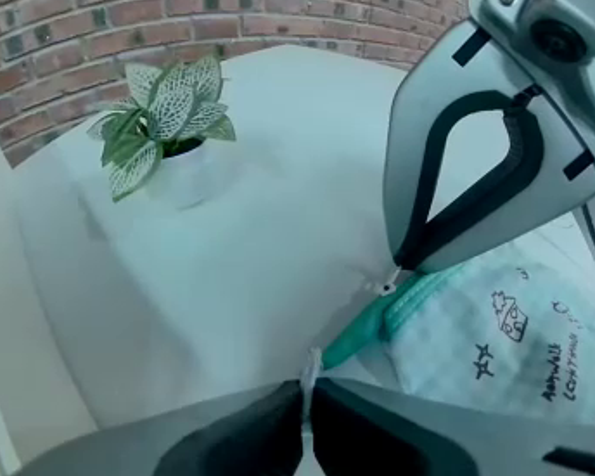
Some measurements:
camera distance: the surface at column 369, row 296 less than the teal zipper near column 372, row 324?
nope
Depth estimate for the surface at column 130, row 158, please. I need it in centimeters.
Around 12.1 cm.
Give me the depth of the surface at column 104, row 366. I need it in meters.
It's about 0.101 m away.
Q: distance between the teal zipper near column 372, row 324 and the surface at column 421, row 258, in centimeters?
It's about 4.3 cm.
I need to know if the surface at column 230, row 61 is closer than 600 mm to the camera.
yep
